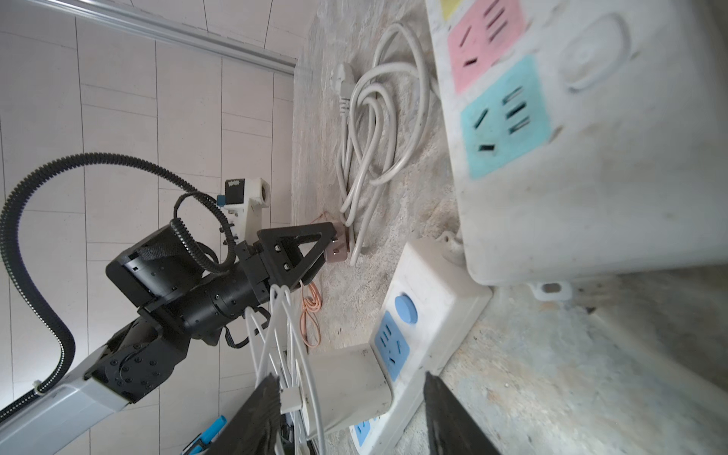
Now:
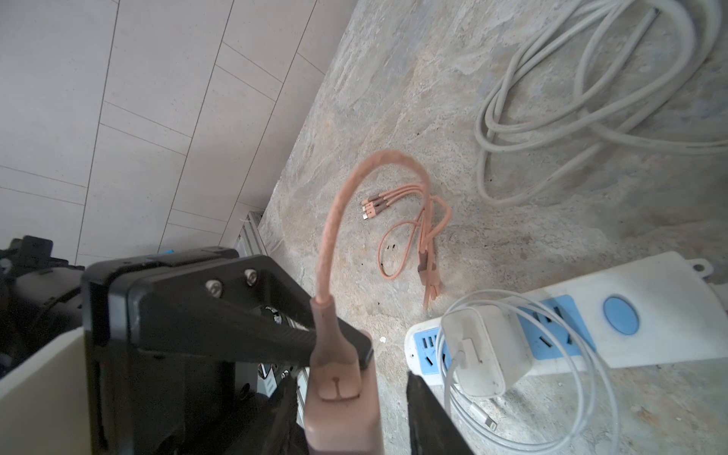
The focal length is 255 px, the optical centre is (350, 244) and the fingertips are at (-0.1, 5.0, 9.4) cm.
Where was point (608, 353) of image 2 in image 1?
[414, 347]
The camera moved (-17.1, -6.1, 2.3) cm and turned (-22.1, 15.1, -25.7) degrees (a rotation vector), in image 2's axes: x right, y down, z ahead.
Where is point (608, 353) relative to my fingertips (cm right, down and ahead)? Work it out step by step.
In image 1: (414, 347)
Lens distortion: small
With the camera's turn undone = (414, 347) rotated by (22.1, -15.1, 25.7) degrees = (319, 247)
Parallax in x = 319 - 608 = -289 px
Pixels from centre = 319 - 350 = -31 px
Depth = (focal length * move right - pixels from centre * move ahead) / parallax = (255 * (-17.1) - (-31) * 2.3) / (-289) = (-4360.5 - (-71.3)) / (-289) = -4289.2 / (-289) = 14.8 cm
Right of the camera ≈ 15.0 cm
Down from the camera ≈ 5.8 cm
From the fingertips = (right, down, depth) - fingertips = (15.0, 5.8, 14.8) - (-0.1, 5.0, 9.4) = (15.1, 0.8, 5.4) cm
Between the fingers? no
